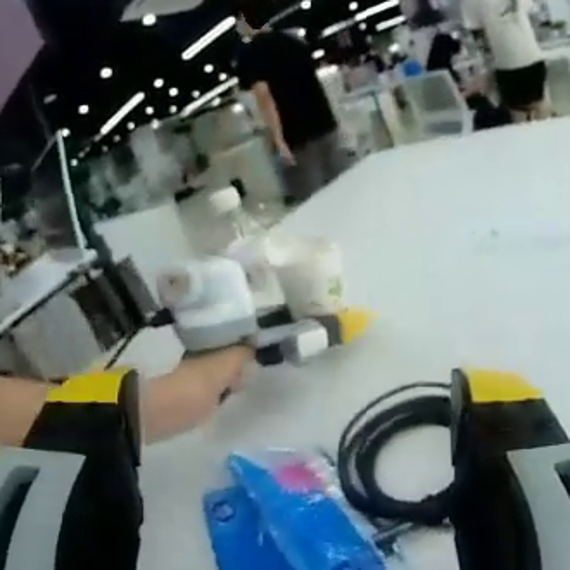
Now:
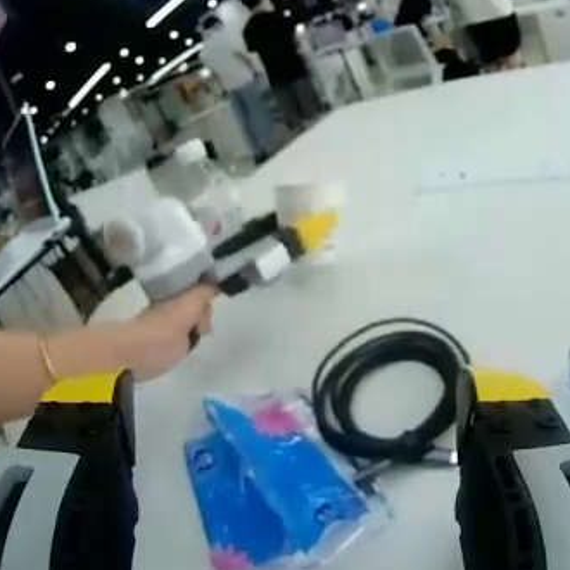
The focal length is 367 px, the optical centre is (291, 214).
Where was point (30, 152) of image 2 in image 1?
[60, 179]
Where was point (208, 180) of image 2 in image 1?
[239, 231]
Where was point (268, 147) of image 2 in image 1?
[298, 191]
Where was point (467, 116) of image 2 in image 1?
[500, 170]
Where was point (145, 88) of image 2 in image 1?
[178, 120]
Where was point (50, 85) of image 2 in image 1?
[84, 109]
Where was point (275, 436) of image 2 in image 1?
[297, 492]
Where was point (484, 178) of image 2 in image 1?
[517, 238]
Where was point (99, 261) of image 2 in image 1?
[121, 291]
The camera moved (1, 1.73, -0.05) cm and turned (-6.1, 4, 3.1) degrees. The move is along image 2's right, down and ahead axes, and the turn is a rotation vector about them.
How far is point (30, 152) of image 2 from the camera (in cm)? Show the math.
In image 1: (60, 179)
Lens distortion: too large to triangulate
Depth ≈ 56.9 cm
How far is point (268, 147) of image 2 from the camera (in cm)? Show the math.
In image 1: (298, 191)
Lens distortion: small
Corrected for the turn = (298, 191) rotated by (6.1, -4, -3.1) degrees = (270, 152)
Disparity in y = 152 − 147 = 5 px, too small to triangulate
Depth ≈ 371.1 cm
